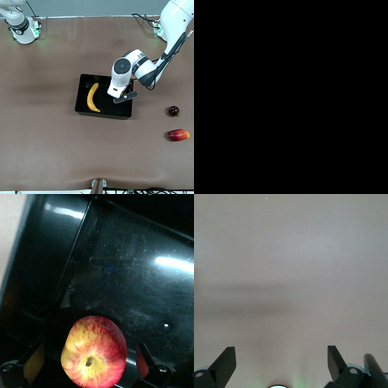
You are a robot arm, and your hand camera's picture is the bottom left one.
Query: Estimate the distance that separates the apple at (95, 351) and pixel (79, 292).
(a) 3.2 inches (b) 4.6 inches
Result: a
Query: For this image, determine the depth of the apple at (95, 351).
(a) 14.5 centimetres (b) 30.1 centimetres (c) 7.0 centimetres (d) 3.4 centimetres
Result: a
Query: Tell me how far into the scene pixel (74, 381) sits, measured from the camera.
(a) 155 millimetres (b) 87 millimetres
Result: a
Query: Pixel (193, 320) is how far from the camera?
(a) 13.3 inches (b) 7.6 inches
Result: b
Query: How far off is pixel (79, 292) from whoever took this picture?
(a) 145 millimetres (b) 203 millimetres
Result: b
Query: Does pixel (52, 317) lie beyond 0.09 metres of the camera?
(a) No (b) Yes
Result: b
